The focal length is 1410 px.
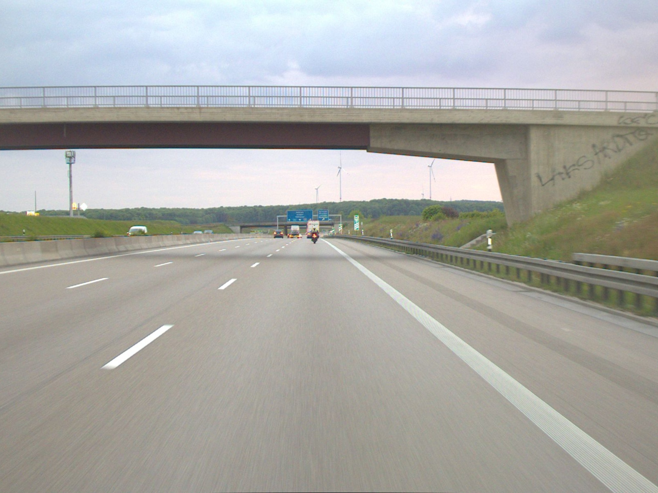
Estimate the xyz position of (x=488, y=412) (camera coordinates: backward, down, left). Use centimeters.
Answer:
(-1153, 135, -131)

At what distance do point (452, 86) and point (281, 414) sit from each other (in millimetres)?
56095

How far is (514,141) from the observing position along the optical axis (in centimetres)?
6768

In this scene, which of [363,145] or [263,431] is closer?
[263,431]

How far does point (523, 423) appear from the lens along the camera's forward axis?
1086 cm

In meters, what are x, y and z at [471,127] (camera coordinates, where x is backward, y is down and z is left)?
(-67.67, -5.66, -6.86)

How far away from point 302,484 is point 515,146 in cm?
6041

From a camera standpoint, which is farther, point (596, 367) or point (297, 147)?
point (297, 147)

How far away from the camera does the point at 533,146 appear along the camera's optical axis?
222 feet

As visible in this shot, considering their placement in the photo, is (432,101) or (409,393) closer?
(409,393)

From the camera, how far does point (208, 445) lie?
9.65 meters

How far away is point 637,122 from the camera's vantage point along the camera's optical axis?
66442 millimetres

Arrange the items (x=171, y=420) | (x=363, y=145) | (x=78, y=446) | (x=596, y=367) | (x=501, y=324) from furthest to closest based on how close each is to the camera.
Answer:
(x=363, y=145) → (x=501, y=324) → (x=596, y=367) → (x=171, y=420) → (x=78, y=446)

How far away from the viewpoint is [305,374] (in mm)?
14167

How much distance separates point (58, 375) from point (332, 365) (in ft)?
9.61

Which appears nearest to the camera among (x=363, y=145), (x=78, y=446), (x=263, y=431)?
(x=78, y=446)

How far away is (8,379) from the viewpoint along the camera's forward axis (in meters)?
13.5

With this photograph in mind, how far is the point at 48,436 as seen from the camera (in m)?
9.98

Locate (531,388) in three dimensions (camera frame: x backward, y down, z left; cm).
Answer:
(-1318, 132, -190)

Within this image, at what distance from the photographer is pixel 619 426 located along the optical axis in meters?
10.8

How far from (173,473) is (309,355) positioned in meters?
7.76

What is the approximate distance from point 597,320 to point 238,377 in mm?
10294

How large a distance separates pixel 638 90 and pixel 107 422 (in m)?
58.6
